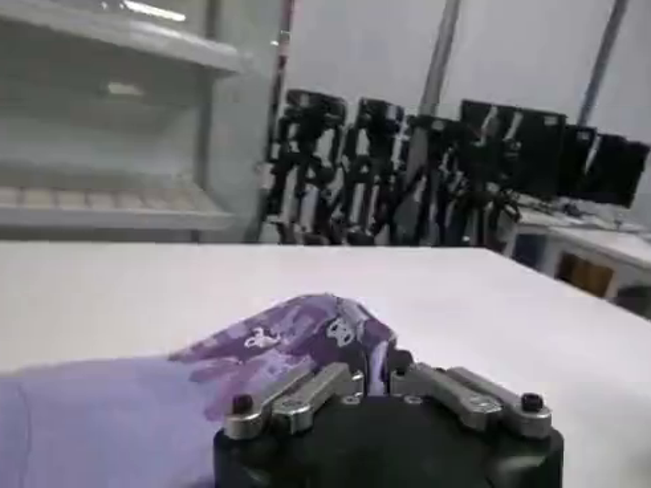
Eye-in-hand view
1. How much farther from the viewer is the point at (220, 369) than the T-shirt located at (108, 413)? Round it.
About 5 cm
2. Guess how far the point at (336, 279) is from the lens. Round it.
About 62 cm
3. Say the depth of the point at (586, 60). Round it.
About 246 cm
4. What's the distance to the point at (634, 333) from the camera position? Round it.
About 63 cm
